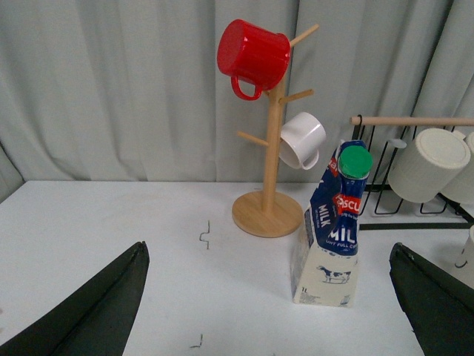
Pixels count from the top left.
If an object sitting exactly at the photo's centre swapped places with the green cap near (354,159), which way would that object move, left or right?
=> Right
Stitching this image onto the left end of a panorama, would the green cap near (354,159) sit nearer the stitch line than the far edge?
=> Yes
If a portrait-mode effect kept the foreground crisp and blurred the background, which of the cup or the green cap near (354,159) would end up sharper?
=> The green cap
